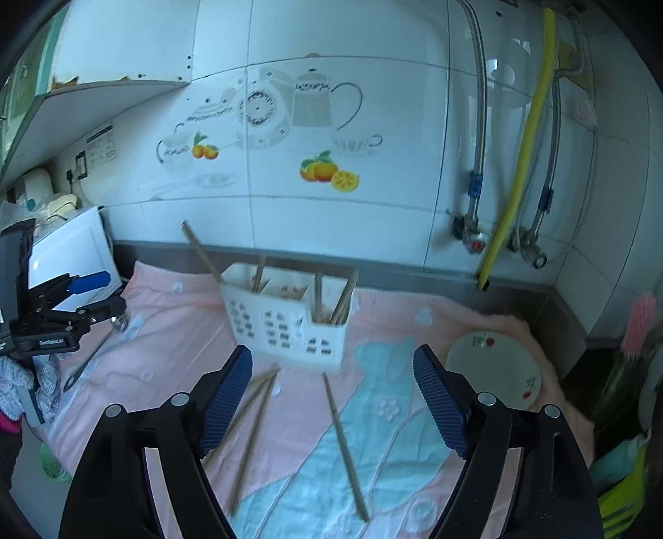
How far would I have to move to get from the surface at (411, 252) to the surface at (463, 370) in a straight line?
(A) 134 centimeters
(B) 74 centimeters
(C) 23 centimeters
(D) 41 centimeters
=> (C)
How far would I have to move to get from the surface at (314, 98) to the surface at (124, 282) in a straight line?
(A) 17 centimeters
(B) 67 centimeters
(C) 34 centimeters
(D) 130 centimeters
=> (B)
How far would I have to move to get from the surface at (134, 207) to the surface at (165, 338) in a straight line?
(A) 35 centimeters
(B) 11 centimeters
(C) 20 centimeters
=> (A)
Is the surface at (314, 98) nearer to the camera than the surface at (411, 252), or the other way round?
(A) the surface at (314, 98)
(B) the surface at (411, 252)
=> (A)
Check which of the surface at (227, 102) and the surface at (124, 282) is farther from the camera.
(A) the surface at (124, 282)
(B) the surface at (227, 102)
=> (A)
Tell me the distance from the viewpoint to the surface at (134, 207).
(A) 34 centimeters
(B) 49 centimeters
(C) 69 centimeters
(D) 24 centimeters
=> (B)
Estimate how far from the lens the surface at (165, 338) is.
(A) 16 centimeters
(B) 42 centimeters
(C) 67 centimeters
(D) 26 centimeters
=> (B)
